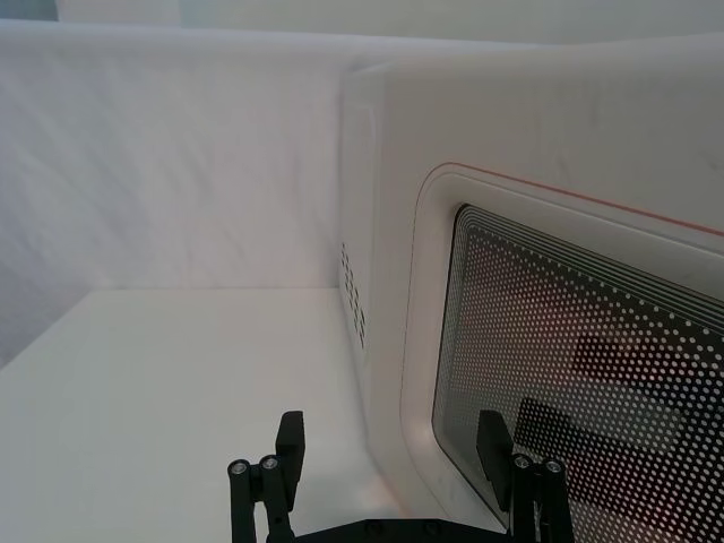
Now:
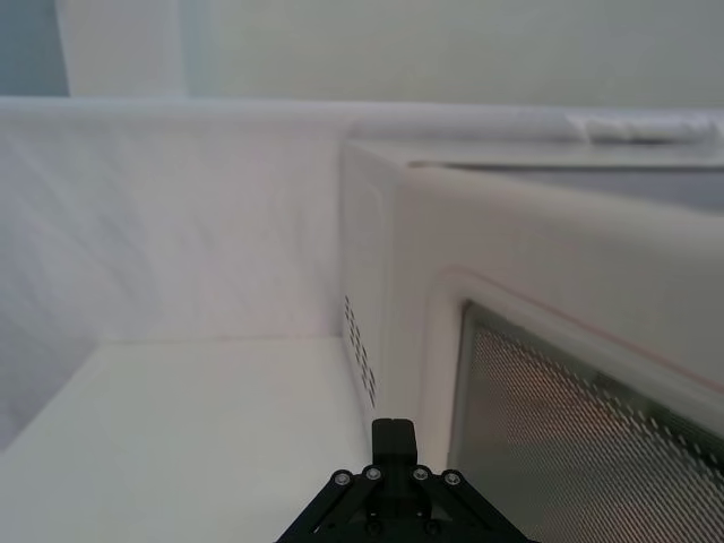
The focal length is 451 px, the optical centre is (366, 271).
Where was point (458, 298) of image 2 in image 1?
[450, 202]
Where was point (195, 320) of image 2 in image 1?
[187, 267]
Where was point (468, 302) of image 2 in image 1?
[462, 205]
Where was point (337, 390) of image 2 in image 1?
[330, 340]
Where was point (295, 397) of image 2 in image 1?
[286, 345]
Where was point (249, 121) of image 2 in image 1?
[244, 52]
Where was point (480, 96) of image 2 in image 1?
[495, 40]
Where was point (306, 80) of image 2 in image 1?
[308, 17]
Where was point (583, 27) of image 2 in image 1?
out of view
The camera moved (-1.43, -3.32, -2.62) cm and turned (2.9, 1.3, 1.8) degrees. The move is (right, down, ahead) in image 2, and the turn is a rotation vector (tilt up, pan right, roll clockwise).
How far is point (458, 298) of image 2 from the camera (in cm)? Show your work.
In image 1: (450, 202)
Lens distortion: small
Corrected for the turn = (450, 202) rotated by (-2.9, -1.3, -1.8) degrees = (437, 223)
Disparity in y = 223 - 298 = -75 px
Pixels from centre = 223 - 271 = -48 px
Depth = (focal length · move down - pixels from centre · move ahead) / disparity = (451 · (-3.32) - (-48) · (-2.62)) / (-75) = (-1497.32 - 125.76) / (-75) = -1623.08 / (-75) = 21.6 cm
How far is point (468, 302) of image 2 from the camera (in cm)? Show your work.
In image 1: (462, 205)
Lens distortion: small
Corrected for the turn = (462, 205) rotated by (-2.9, -1.3, -1.8) degrees = (449, 226)
Disparity in y = 226 - 302 = -76 px
Pixels from centre = 226 - 271 = -45 px
Depth = (focal length · move down - pixels from centre · move ahead) / disparity = (451 · (-3.32) - (-45) · (-2.62)) / (-76) = (-1497.32 - 117.9) / (-76) = -1615.22 / (-76) = 21.3 cm
